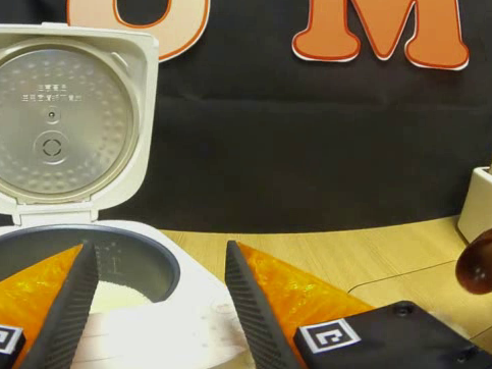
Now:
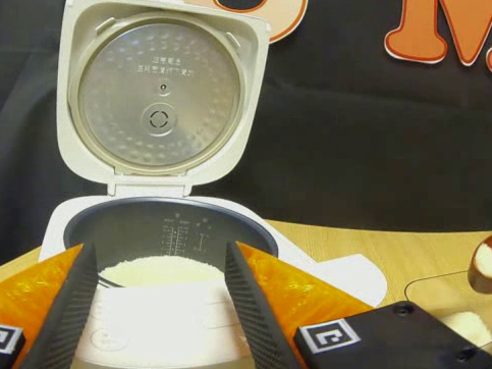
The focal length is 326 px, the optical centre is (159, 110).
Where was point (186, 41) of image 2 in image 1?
[70, 65]
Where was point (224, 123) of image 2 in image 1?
[121, 145]
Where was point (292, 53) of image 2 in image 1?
[196, 65]
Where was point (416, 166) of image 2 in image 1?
[342, 167]
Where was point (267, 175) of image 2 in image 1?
[184, 190]
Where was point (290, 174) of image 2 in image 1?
[210, 187]
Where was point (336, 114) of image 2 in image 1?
[248, 123]
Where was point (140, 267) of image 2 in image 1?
hidden
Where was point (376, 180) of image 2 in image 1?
[301, 185]
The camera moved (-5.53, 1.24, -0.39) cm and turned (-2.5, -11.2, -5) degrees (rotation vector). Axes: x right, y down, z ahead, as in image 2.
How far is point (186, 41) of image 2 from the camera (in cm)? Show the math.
Match in image 1: (70, 65)
Lens distortion: too large to triangulate
Depth ≈ 36.4 cm
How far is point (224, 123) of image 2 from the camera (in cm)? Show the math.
Match in image 1: (121, 145)
Lens distortion: too large to triangulate
Depth ≈ 41.1 cm
